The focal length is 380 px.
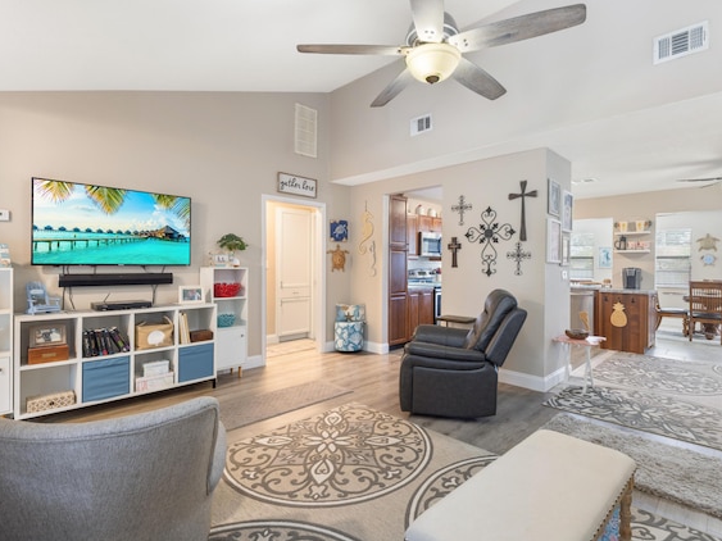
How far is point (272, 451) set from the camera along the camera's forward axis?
264 cm

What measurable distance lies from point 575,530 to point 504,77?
12.1ft

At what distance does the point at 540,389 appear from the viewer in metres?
3.84

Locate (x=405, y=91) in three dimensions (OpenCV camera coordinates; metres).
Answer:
(0.55, -2.17, 4.59)

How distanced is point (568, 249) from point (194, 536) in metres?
4.35

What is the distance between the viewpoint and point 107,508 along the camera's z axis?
1.16 meters

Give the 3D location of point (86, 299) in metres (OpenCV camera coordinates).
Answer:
(-2.50, 0.27, 3.57)

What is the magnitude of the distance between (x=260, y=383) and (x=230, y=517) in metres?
2.21

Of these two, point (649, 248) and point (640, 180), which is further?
point (649, 248)

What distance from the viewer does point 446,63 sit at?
7.66 feet

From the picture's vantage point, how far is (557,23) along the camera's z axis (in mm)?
2077

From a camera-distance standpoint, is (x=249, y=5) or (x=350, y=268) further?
(x=350, y=268)

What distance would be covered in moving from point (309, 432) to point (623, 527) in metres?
2.01

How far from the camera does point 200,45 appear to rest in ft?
10.7

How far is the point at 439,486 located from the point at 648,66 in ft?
11.1

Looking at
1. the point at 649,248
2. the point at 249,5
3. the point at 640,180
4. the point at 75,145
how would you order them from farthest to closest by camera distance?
the point at 649,248 > the point at 640,180 > the point at 75,145 > the point at 249,5

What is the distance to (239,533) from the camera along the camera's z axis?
1857 mm

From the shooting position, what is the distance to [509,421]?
311 cm

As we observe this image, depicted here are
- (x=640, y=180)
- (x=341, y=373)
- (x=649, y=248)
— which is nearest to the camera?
(x=341, y=373)

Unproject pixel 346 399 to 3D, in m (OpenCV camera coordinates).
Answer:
(-0.13, 1.23, 3.64)

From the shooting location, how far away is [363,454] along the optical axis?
2575 mm

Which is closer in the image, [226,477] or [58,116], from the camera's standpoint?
[226,477]

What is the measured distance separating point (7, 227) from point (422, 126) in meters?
4.02
